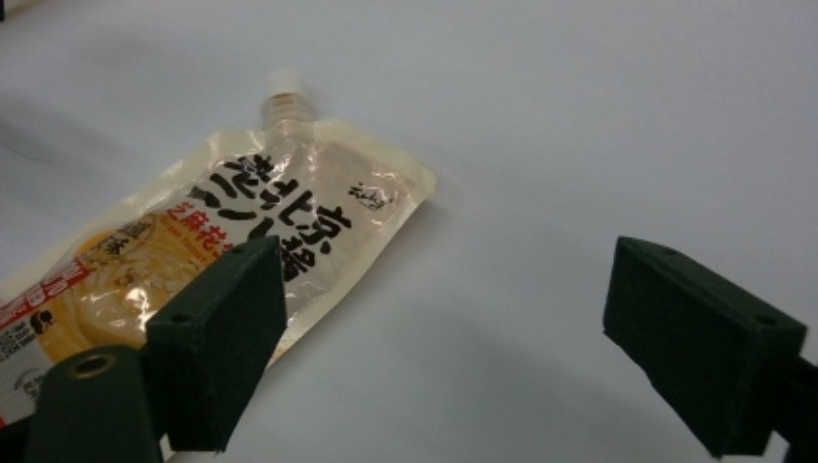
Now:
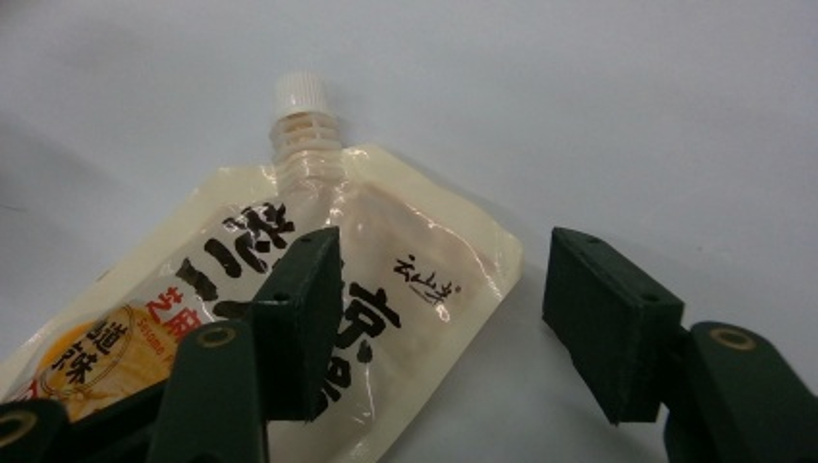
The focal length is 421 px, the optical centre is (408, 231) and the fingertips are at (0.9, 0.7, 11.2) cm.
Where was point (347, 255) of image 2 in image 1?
[314, 188]
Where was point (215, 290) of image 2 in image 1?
[218, 202]
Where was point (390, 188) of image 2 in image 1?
[348, 144]
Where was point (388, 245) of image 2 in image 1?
[345, 178]
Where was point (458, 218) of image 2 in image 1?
[394, 160]
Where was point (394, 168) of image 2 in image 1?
[351, 133]
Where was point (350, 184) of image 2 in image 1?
[318, 143]
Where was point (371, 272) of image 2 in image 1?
[332, 197]
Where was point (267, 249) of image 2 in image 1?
[256, 183]
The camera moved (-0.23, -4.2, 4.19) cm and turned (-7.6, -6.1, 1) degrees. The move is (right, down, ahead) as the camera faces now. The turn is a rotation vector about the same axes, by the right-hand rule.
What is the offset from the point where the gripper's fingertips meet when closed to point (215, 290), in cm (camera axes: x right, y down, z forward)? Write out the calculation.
In image 1: (218, 202)
Lens distortion: small
Without the rotation = (218, 202) rotated by (7.6, 6.1, -1) degrees = (266, 150)
Parallax in y = 150 − 290 = -140 px
Pixels from centre = 150 − 231 = -81 px
Depth = (focal length × move down − pixels from centre × move ahead) / parallax = (421 × (-4.2) − (-81) × 4.19) / (-140) = (-1768.2 − (-339.39)) / (-140) = -1428.81 / (-140) = 10.2 cm
Right of the camera = (x − centre x) × depth / focal length = (215 − 408) × 10.2 / 421 = -4.7 cm
Down from the camera = (y − centre y) × depth / focal length = (290 − 231) × 10.2 / 421 = 1.4 cm
Offset = (right, down, depth) − fingertips = (-4.7, 1.4, 10.2) − (0.9, 0.7, 11.2) = (-5.6, 0.7, -1.0) cm
Between the fingers? no
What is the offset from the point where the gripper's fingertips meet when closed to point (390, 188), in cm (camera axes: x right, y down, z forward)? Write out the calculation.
In image 1: (348, 144)
Lens distortion: small
Without the rotation = (348, 144) rotated by (7.6, 6.1, -1) degrees = (390, 86)
Parallax in y = 86 − 188 = -102 px
Pixels from centre = 86 − 231 = -145 px
Depth = (focal length × move down − pixels from centre × move ahead) / parallax = (421 × (-4.2) − (-145) × 4.19) / (-102) = (-1768.2 − (-607.55)) / (-102) = -1160.65 / (-102) = 11.4 cm
Right of the camera = (x − centre x) × depth / focal length = (390 − 408) × 11.4 / 421 = -0.5 cm
Down from the camera = (y − centre y) × depth / focal length = (188 − 231) × 11.4 / 421 = -1.2 cm
Offset = (right, down, depth) − fingertips = (-0.5, -1.2, 11.4) − (0.9, 0.7, 11.2) = (-1.4, -1.9, 0.2) cm
Between the fingers? maybe
